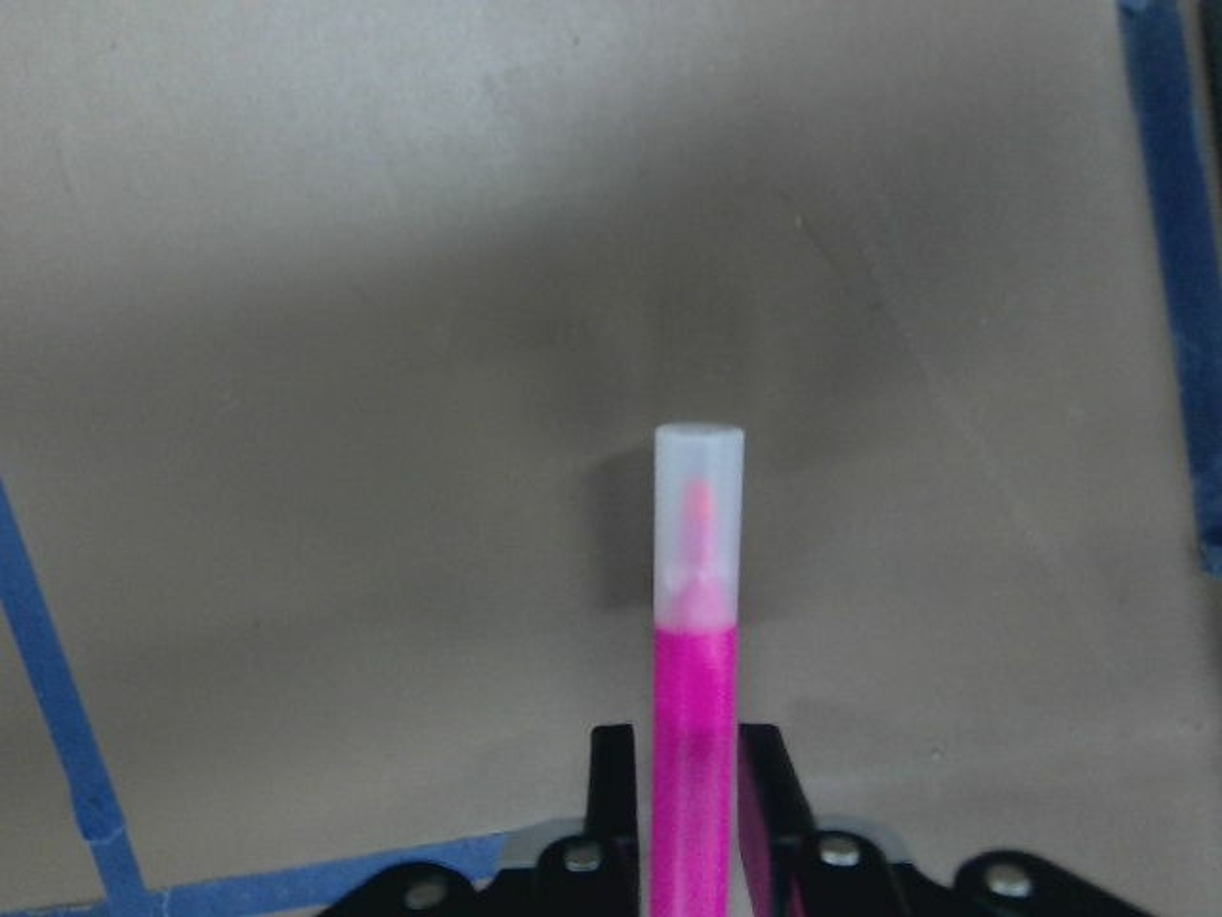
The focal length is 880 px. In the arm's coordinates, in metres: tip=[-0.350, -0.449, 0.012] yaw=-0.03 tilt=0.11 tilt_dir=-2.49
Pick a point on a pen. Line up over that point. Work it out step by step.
Pen: at (697, 650)
Going straight down, the gripper lands at: (684, 766)
Error right in the image ≈ 0.002 m
Error up in the image ≈ 0.023 m
Image right, in the arm's axes = (cos(yaw), sin(yaw)) = (cos(-0.03), sin(-0.03)) = (1.000, -0.030)
Image up, in the arm's axes = (-sin(yaw), cos(yaw)) = (0.030, 1.000)
Move = error right · image right + error up · image up = 0.002 · (1.000, -0.030) + 0.023 · (0.030, 1.000) = (0.003, 0.023) m
New position = tip + move = (-0.350, -0.449) + (0.003, 0.023) = (-0.347, -0.426) m
Distance to move = √(0.003² + 0.023²) = 0.023 m
Already lined up (within 0.02 m)? 0.023 ≥ 0.02, so no
